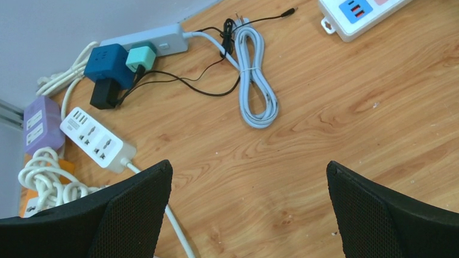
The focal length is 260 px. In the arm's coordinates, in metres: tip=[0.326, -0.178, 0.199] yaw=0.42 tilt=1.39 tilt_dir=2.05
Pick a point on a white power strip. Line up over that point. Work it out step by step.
White power strip: pixel (356, 5)
Going straight down, the gripper lands at: (297, 221)
Gap right in the picture ≈ 0.115 m
Gap up in the picture ≈ 0.289 m
Picture right, in the arm's axes = (cos(yaw), sin(yaw)) = (cos(0.42), sin(0.42)) = (0.913, 0.408)
Picture up, in the arm's axes = (-sin(yaw), cos(yaw)) = (-0.408, 0.913)
Move = gap right * picture right + gap up * picture up = 0.115 * (0.913, 0.408) + 0.289 * (-0.408, 0.913) = (-0.013, 0.311) m
Target = tip + move = (0.326, -0.178) + (-0.013, 0.311) = (0.313, 0.133) m
Length of the move = sqrt((-0.013)^2 + 0.311^2) = 0.311 m
Lined up before the move (within 0.02 m)? 0.311 >= 0.02, so no
